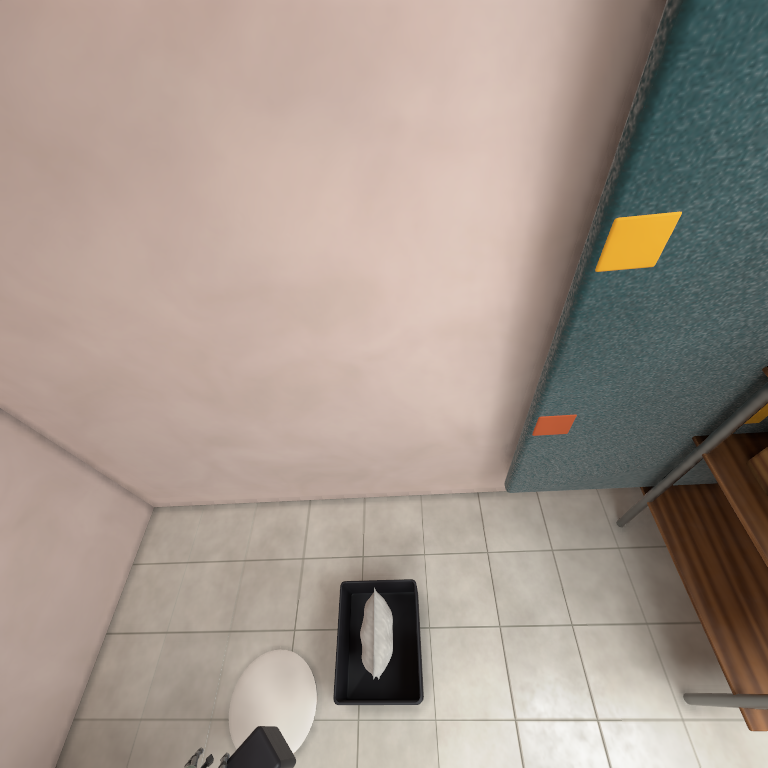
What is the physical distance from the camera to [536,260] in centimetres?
91.6

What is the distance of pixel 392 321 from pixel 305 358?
0.309 metres

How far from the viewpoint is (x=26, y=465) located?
4.794 feet

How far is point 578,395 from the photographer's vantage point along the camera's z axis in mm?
1107

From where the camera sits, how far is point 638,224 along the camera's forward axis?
0.696m

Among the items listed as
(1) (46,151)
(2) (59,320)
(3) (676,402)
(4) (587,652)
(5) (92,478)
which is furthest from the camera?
(5) (92,478)

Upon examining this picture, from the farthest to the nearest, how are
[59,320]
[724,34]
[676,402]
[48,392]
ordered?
1. [48,392]
2. [676,402]
3. [59,320]
4. [724,34]

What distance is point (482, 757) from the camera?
4.538 ft

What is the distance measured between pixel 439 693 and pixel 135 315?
1746mm

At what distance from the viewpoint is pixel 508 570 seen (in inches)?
69.08

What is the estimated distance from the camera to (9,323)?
106.5 centimetres

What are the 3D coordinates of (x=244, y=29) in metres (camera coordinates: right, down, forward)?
(-0.218, -0.554, 0.593)

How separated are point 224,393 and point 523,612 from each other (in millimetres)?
1541

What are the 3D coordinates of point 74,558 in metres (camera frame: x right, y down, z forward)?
(-1.333, 0.752, 1.634)

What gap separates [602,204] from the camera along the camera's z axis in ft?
2.292

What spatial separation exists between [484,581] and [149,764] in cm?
150.5

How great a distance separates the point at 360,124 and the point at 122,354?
974mm

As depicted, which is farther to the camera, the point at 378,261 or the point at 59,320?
the point at 59,320

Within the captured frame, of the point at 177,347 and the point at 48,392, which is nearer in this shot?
the point at 177,347

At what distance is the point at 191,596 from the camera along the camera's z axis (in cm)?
182.8

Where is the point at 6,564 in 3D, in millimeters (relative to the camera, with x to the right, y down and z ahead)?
(-1362, 651, 1368)

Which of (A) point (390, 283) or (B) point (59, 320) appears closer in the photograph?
(A) point (390, 283)

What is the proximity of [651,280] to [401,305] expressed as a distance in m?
0.561
